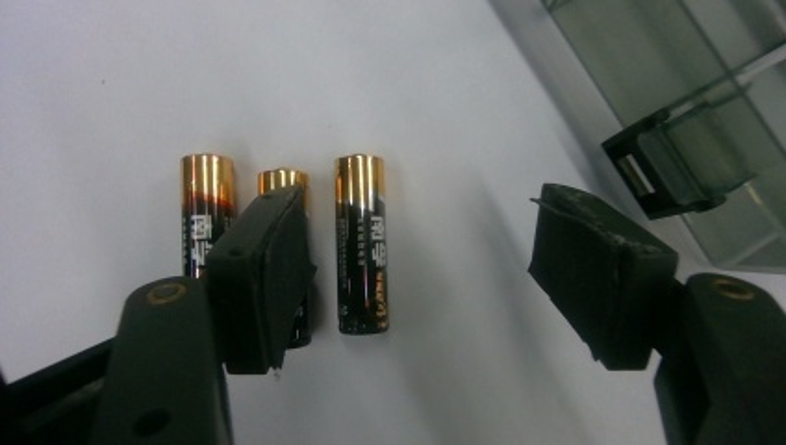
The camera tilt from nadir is 5°.
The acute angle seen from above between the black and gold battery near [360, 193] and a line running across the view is 90°.
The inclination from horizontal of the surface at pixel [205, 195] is 13°.
